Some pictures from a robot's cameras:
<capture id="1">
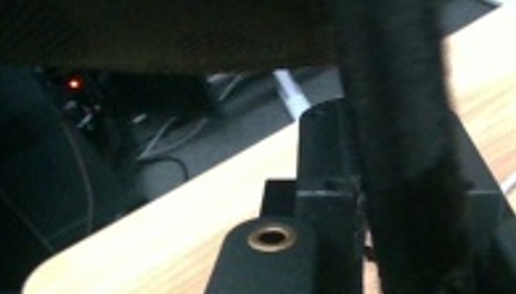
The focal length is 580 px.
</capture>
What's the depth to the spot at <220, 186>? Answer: 51.6 cm
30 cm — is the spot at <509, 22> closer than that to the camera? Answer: No
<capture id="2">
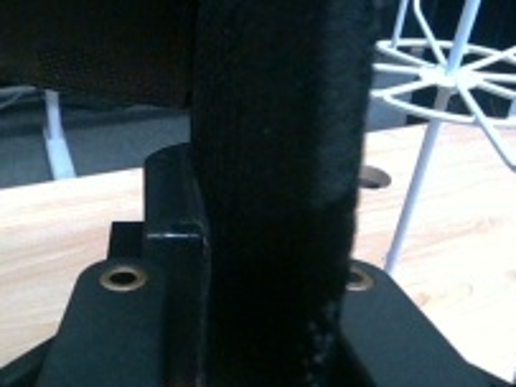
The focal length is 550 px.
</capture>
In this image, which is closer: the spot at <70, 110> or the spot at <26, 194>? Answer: The spot at <26, 194>
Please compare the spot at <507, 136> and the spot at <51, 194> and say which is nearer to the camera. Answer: The spot at <51, 194>
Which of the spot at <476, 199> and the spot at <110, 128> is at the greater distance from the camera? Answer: The spot at <110, 128>
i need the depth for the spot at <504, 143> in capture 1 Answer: 38.9 cm
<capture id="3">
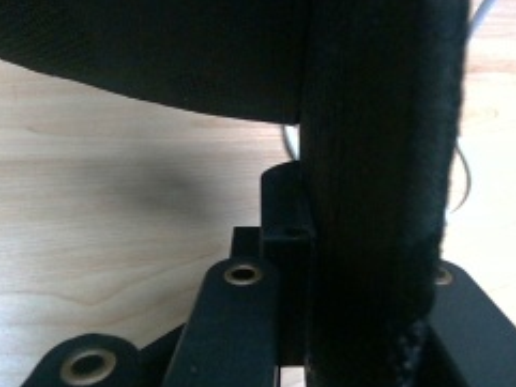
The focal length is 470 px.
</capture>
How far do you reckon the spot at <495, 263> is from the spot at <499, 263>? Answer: 0.3 cm
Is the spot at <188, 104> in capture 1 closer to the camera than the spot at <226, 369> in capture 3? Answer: No
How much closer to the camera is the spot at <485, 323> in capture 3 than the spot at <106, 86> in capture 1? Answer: 188.9 cm
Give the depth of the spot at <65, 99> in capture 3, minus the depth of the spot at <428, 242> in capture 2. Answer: -24.3 cm
